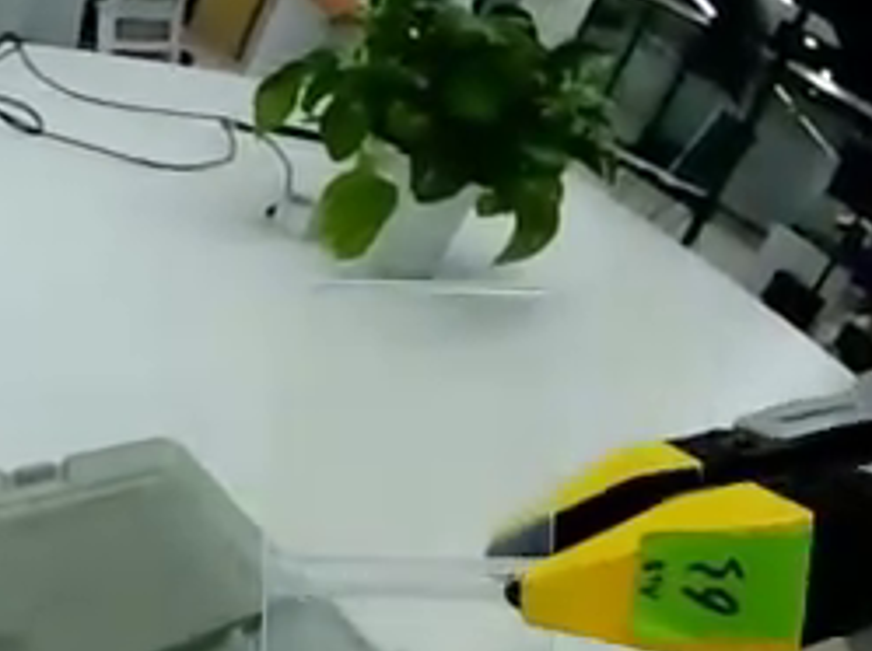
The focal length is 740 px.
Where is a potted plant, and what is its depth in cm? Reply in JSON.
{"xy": [446, 113], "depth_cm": 63.3}
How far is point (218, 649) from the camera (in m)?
0.268
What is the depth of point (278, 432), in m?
0.460
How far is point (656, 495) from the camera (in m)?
0.139
